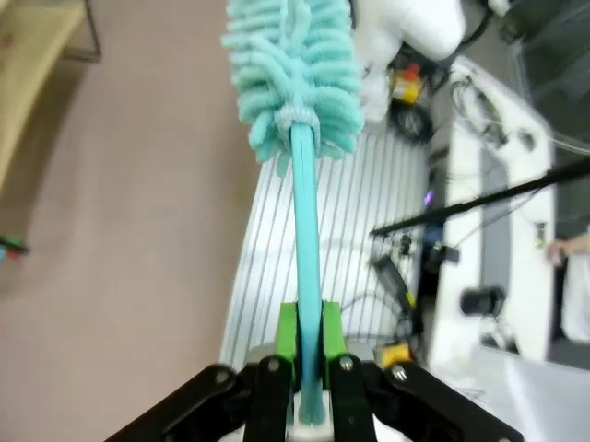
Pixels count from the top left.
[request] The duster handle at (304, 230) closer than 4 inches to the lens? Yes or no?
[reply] No
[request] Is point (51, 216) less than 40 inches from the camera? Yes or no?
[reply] Yes
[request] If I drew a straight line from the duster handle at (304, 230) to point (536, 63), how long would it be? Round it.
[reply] 156 inches
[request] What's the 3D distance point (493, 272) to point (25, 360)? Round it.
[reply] 45 inches
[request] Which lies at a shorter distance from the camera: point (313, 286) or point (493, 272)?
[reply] Point (313, 286)
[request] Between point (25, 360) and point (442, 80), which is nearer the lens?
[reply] Point (25, 360)
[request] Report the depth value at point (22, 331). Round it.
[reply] 17 inches
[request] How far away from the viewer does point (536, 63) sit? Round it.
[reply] 104 inches
